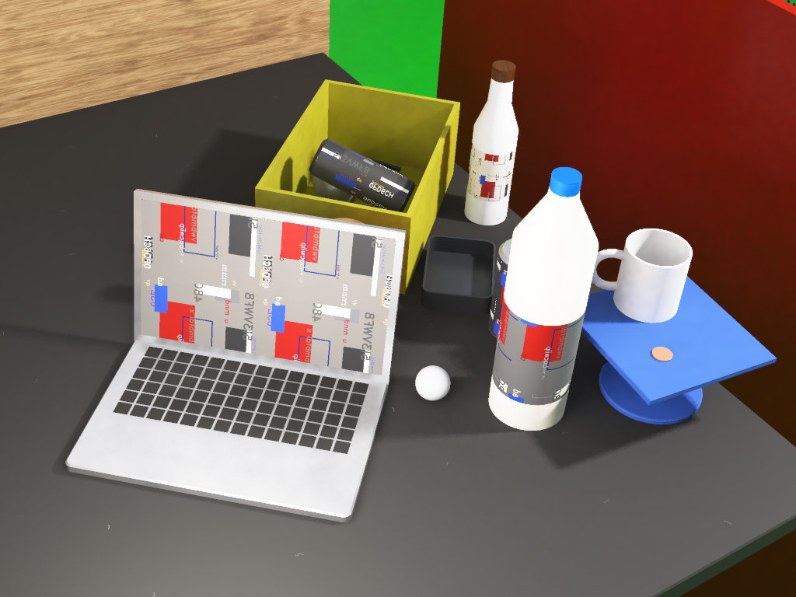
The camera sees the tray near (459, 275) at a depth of 5 ft.
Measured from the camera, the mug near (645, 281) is 4 ft away.
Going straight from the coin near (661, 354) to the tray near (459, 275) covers 1 ft.
